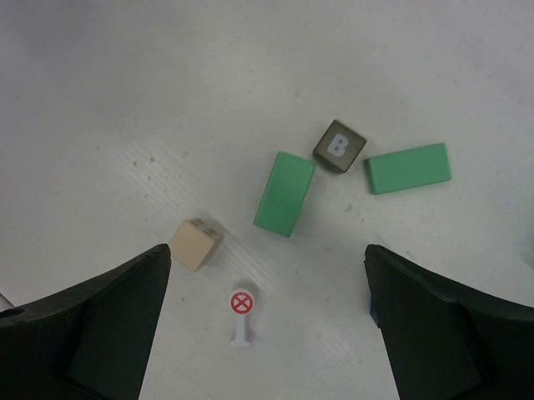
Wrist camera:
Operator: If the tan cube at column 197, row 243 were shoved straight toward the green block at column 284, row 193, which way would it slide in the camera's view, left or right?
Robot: Right
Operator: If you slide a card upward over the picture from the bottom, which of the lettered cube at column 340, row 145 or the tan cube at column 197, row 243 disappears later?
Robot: The lettered cube
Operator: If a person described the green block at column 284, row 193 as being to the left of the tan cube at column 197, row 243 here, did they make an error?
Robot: Yes
